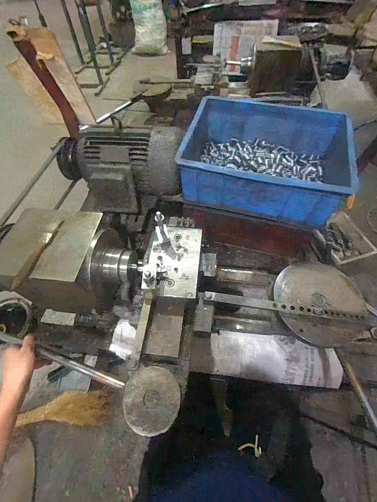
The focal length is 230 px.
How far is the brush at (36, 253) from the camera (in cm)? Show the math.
Edges: (58, 221), (12, 291)
Physical span across the line of sight ≈ 15.2 cm
Span in the image = √((58 - 12)² + (291 - 221)²) = 84 px
Distance = focal length × physical span / span in the image = 230 × 15.2 / 84 = 41.6 cm
